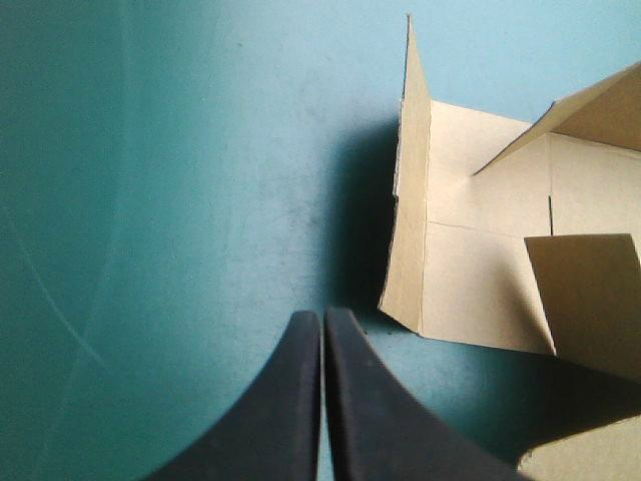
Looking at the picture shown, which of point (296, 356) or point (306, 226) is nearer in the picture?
point (296, 356)

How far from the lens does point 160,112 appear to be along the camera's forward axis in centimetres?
32.7

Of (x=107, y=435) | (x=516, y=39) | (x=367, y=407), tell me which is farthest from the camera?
(x=516, y=39)

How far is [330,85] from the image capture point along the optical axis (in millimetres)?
366

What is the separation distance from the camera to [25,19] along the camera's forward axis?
0.322 meters

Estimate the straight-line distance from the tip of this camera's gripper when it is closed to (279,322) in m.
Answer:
0.198

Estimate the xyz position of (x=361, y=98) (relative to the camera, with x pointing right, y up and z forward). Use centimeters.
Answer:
(3.3, 8.8, 37.0)

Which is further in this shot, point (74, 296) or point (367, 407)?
point (74, 296)

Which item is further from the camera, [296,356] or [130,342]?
[130,342]

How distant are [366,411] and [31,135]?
300 millimetres

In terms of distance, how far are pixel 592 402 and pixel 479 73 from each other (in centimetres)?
25.8

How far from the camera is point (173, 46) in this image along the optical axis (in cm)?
34.3

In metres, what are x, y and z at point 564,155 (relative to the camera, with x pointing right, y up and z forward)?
(0.190, 0.046, 0.383)

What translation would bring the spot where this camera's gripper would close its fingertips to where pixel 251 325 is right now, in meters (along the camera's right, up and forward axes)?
(-0.042, -0.036, 0.187)

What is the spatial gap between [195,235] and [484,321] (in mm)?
197

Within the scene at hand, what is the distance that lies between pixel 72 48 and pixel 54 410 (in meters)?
0.221

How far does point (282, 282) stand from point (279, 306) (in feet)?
0.050

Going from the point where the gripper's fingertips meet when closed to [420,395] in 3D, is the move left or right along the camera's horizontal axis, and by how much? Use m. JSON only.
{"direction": "right", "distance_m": 0.064}

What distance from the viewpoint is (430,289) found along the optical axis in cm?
32.8

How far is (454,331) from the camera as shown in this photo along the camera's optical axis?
32.5cm

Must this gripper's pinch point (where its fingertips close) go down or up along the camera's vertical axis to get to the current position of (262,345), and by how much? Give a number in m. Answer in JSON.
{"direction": "down", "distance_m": 0.049}

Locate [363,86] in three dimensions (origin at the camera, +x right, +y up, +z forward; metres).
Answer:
(0.035, 0.097, 0.373)

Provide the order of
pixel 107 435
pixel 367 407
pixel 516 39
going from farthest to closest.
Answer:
pixel 516 39, pixel 107 435, pixel 367 407

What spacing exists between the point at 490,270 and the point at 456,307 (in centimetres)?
3.8

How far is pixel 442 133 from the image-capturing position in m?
0.367

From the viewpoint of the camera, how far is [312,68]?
1.203 feet

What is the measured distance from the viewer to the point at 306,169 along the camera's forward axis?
1.128 feet
